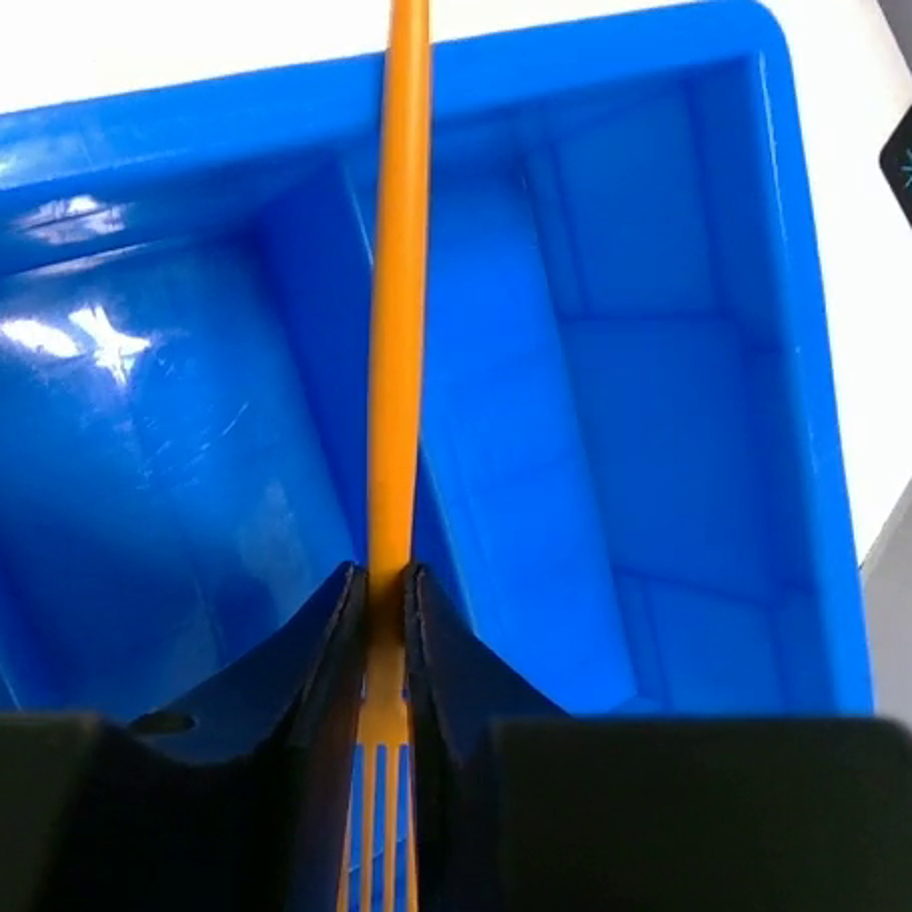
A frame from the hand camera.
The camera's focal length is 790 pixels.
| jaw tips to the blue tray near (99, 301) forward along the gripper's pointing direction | 0.06 metres. |
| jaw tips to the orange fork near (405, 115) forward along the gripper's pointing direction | 0.04 metres. |
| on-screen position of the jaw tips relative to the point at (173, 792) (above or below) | Above. |
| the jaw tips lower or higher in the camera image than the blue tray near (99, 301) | Lower. |
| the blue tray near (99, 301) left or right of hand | Left. |
